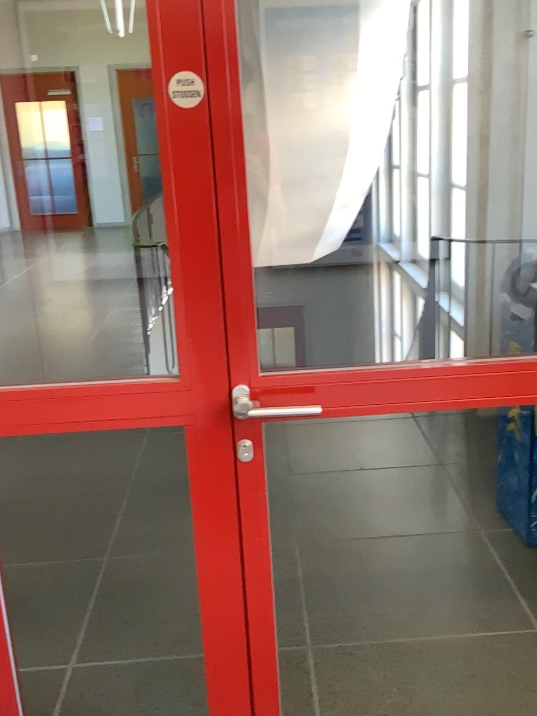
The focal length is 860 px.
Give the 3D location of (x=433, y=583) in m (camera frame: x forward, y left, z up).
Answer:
(2.98, -0.58, -0.79)

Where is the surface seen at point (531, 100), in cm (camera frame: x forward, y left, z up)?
(451, -139, 136)

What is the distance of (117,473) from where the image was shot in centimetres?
409

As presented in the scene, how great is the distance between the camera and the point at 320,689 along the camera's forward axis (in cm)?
245

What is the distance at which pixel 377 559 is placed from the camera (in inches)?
125

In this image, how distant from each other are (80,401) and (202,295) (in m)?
0.32

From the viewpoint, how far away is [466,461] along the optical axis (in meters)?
3.97

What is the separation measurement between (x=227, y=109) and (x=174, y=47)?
13 cm

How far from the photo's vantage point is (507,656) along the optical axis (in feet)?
8.33

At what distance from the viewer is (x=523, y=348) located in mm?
3144

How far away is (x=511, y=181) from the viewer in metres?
4.64

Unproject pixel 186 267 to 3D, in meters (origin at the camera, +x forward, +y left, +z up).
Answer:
(1.60, 0.15, 0.17)

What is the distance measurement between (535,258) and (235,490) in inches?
72.0

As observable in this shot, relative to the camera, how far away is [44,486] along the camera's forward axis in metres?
3.95

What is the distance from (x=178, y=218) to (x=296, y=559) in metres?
1.93

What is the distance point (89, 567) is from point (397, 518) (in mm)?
1221

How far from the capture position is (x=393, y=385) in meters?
1.69

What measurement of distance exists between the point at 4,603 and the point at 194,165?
6.22ft
